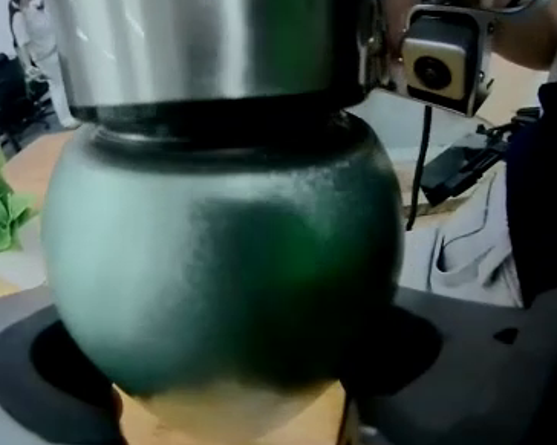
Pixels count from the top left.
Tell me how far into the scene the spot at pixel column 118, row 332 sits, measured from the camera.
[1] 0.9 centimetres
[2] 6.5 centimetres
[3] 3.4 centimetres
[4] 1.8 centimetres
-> 2
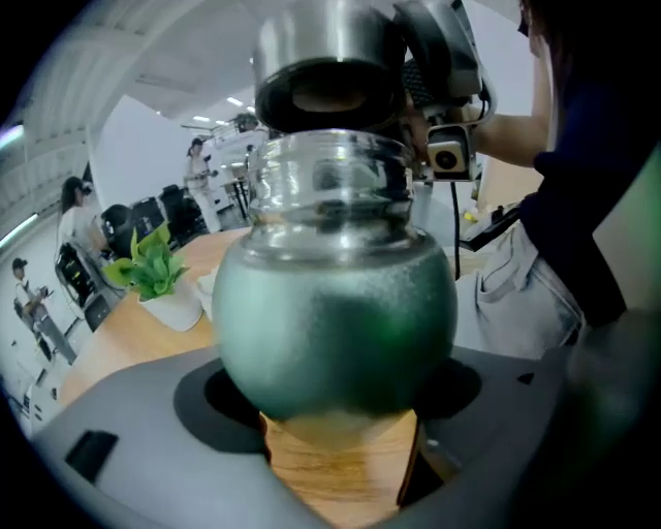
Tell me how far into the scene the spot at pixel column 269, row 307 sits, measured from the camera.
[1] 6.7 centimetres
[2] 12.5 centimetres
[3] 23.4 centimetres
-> 1
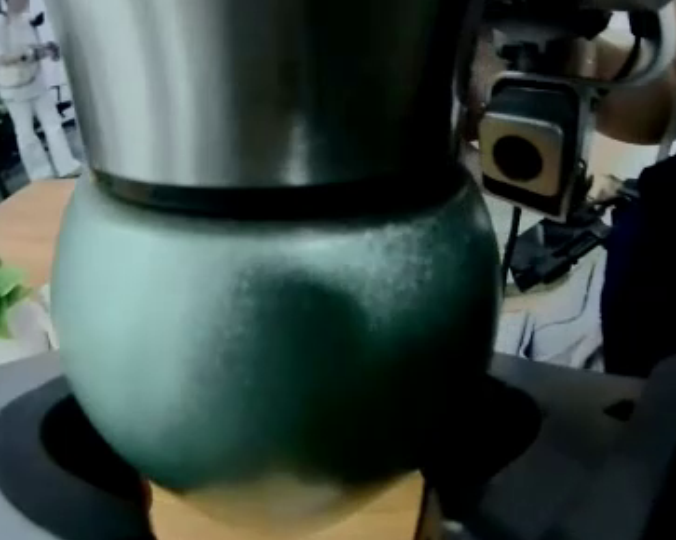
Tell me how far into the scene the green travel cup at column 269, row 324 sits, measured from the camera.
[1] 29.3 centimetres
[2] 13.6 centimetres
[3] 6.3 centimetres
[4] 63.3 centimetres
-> 3
